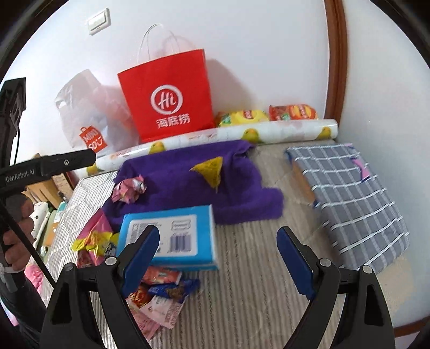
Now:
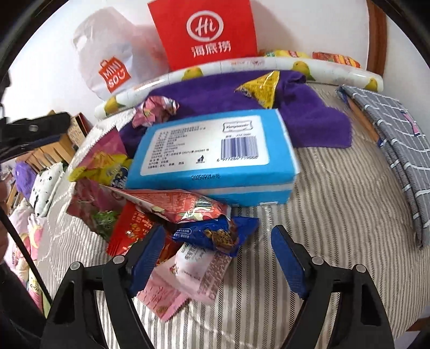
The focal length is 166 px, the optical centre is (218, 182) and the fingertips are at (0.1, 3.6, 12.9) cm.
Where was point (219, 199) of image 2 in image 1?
[174, 268]
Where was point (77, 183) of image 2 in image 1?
[79, 252]
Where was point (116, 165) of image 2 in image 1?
[106, 241]
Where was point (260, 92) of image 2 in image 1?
[208, 175]
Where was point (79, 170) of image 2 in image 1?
[80, 242]
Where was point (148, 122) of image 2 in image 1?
[123, 198]
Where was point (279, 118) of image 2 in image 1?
[210, 215]
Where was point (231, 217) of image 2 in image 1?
[181, 280]
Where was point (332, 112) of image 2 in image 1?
[264, 192]
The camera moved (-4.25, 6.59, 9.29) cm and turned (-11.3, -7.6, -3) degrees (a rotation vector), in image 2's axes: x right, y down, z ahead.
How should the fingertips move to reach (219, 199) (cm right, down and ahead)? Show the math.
In image 1: (174, 268)
Lens distortion: too large to triangulate
Estimated depth ≈ 15.4 cm
Right of the camera = (x − centre x) × depth / focal length = (219 − 218) × 15.4 / 166 = 0.1 cm
Down from the camera = (y − centre y) × depth / focal length = (199 − 182) × 15.4 / 166 = 1.6 cm
Offset = (right, down, depth) − fingertips = (0.1, 1.6, 15.4) − (0.1, 3.6, 12.9) = (0.0, -2.0, 2.5) cm
Between the fingers? no
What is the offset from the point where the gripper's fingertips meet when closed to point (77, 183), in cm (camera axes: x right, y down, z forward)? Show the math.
In image 1: (79, 252)
Lens distortion: too large to triangulate
Estimated depth ≈ 15.3 cm
Right of the camera ≈ -17.7 cm
Down from the camera ≈ 0.1 cm
Offset = (right, down, depth) − fingertips = (-17.7, 0.1, 15.3) − (0.1, 3.6, 12.9) = (-17.8, -3.5, 2.4) cm
Between the fingers? no
